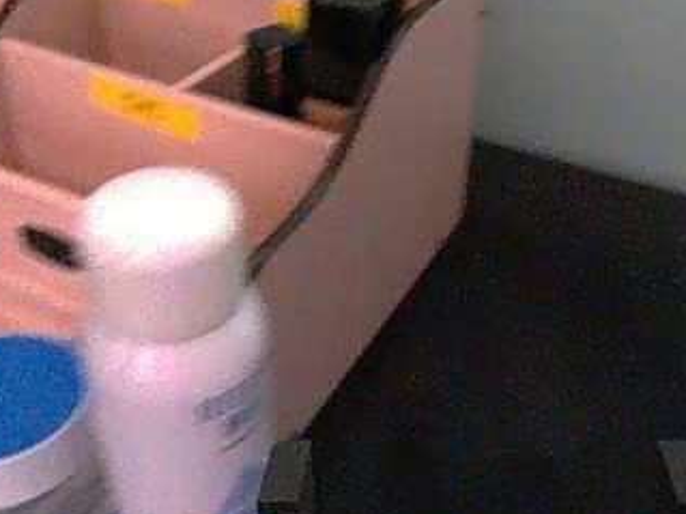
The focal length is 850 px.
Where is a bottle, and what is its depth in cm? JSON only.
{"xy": [175, 345], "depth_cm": 18.9}
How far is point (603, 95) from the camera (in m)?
0.483
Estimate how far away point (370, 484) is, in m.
0.303
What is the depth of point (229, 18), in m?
0.359
